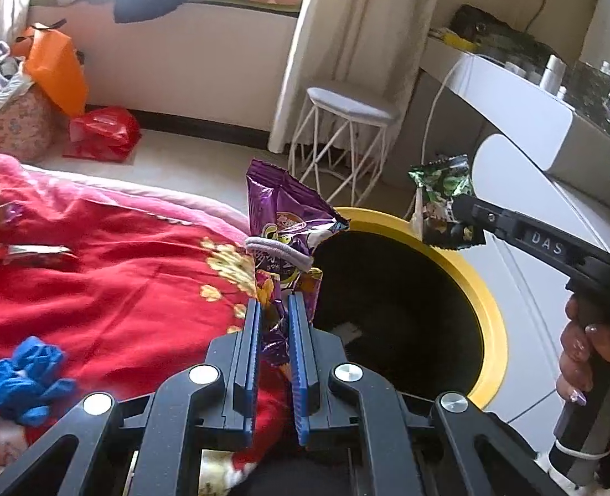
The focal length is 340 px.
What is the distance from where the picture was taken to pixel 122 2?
1015mm

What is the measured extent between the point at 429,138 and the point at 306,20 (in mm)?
751

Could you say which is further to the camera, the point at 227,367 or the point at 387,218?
the point at 387,218

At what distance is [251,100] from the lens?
1406mm

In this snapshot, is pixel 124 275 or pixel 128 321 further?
pixel 124 275

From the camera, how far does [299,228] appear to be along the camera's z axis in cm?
13.9

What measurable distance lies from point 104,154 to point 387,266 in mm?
1298

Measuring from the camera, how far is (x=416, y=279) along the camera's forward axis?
0.427 meters

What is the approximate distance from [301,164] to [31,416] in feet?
4.277

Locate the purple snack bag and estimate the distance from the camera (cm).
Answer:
[283,229], 13.6 cm

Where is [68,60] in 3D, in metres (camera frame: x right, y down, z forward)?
(-0.977, -0.785, 1.014)

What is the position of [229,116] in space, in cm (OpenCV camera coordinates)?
(-33.8, -60.3, 146.0)

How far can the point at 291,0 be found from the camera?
43.12 inches

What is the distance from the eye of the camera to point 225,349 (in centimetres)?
9.1

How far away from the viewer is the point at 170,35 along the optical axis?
1.172 meters

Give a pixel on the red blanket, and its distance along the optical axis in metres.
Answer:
(48, 275), 0.236 metres

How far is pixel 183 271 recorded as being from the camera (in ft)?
0.981

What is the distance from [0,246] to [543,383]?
772mm

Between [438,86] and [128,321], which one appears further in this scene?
[438,86]

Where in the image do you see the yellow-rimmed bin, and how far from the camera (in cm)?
(489, 313), 34.0 cm
